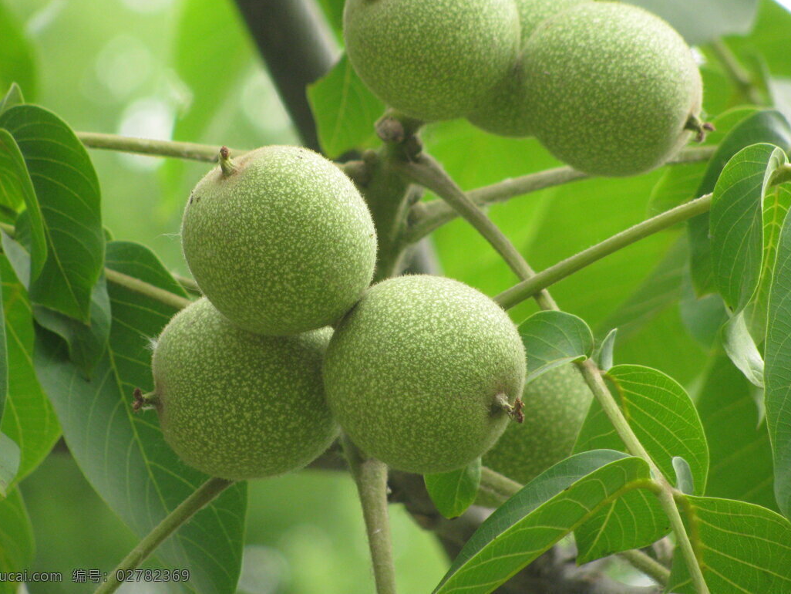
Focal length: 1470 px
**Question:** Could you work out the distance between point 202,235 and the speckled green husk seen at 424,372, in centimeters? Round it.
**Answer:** The vector from point 202,235 to the speckled green husk seen at 424,372 has a length of 6 centimeters.

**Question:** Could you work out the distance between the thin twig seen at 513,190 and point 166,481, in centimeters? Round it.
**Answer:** The vector from the thin twig seen at 513,190 to point 166,481 has a length of 12 centimeters.

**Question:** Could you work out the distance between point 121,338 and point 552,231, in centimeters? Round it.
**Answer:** The vector from point 121,338 to point 552,231 has a length of 20 centimeters.

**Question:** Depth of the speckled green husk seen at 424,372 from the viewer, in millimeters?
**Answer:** The camera sees the speckled green husk seen at 424,372 at a depth of 312 millimeters.

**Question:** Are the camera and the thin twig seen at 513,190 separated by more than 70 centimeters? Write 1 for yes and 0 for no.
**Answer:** 0

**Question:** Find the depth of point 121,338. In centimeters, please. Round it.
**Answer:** In this image, the depth of point 121,338 is roughly 38 centimeters.

